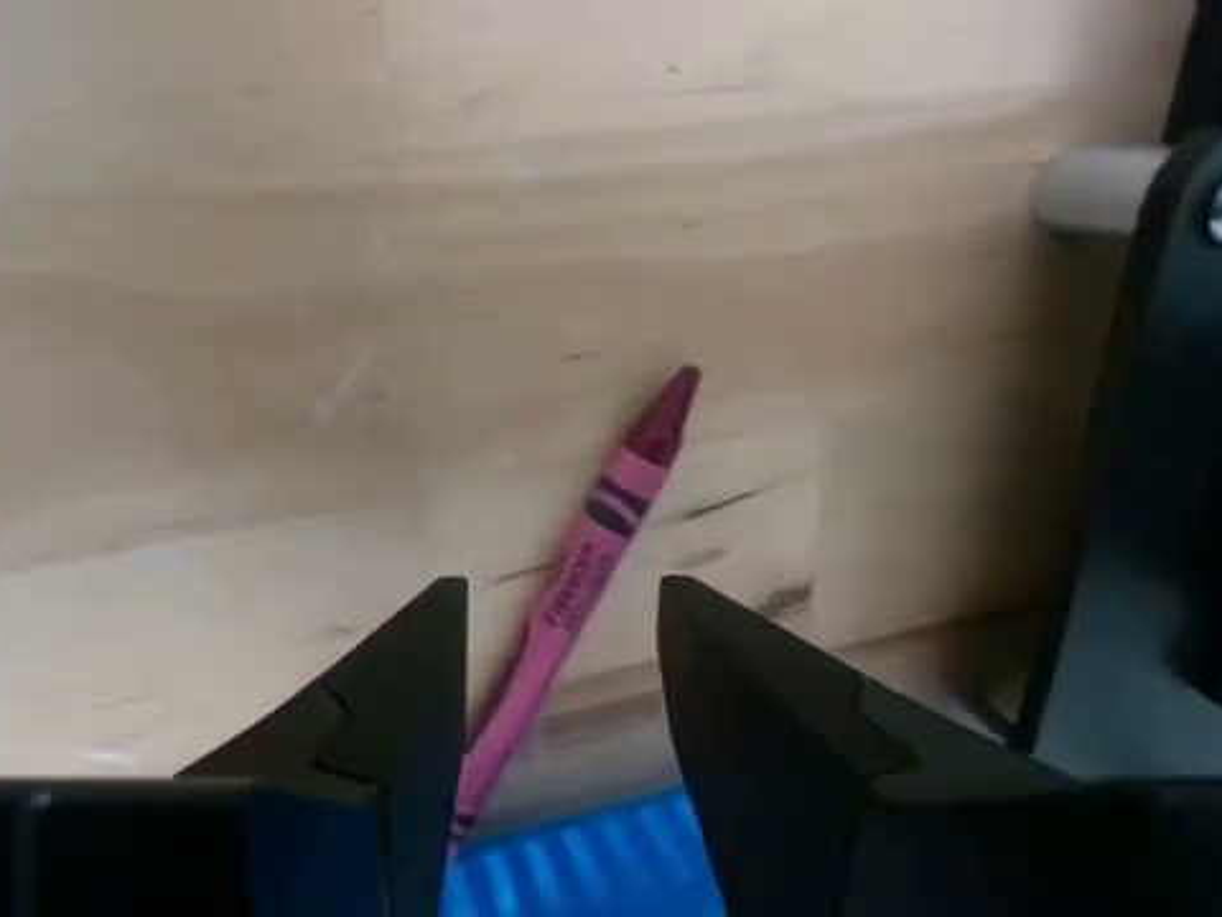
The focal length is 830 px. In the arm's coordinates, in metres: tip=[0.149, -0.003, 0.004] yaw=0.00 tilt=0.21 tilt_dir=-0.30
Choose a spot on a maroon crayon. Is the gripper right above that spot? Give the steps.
Maroon crayon: pixel (581, 566)
Spot straight below the gripper: (538, 538)
Offset right in the picture ≈ 0.007 m
Offset up in the picture ≈ -0.005 m
Picture right, in the arm's axes = (cos(yaw), sin(yaw)) = (cos(0.00), sin(0.00)) = (1.000, 0.000)
Picture up, in the arm's axes = (-sin(yaw), cos(yaw)) = (0.000, 1.000)
Move = offset right × picture right + offset up × picture up = 0.007 × (1.000, 0.000) + (-0.005) × (0.000, 1.000) = (0.007, -0.005) m
Goal = tip + move = (0.149, -0.003) + (0.007, -0.005) = (0.156, -0.008) m
Distance to move = √(0.007² + (-0.005)²) = 0.009 m
Lined up (within 0.02 m)? 0.009 < 0.02, so yes
